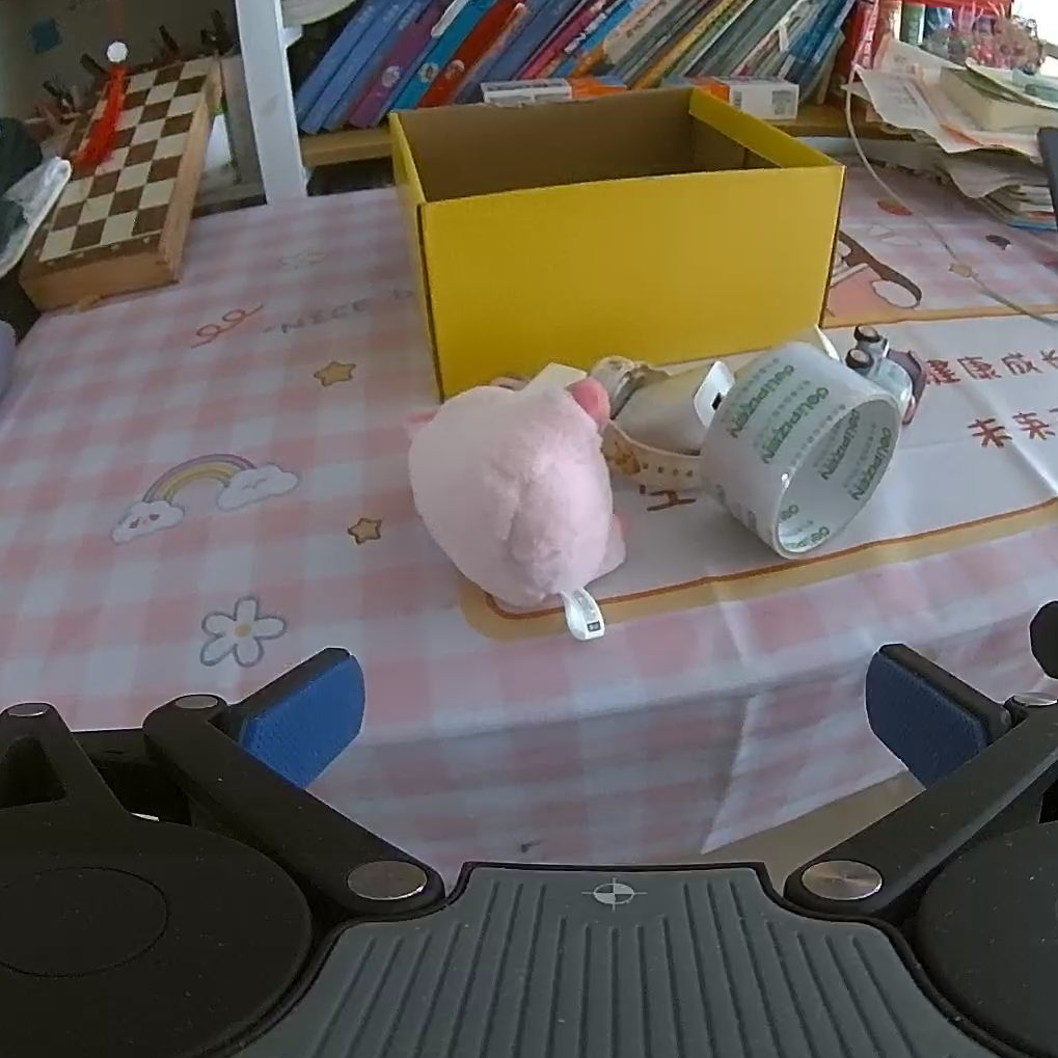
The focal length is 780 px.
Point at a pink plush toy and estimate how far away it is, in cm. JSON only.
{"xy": [517, 493], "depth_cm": 27.1}
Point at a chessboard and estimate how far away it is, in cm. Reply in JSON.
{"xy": [128, 187], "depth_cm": 53.8}
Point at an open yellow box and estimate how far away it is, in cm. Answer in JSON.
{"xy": [626, 260], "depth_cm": 39.9}
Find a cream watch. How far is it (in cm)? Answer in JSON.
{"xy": [655, 463], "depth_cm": 35.1}
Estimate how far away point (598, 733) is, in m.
0.283
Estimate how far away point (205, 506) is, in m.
0.354
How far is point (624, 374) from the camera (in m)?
0.373
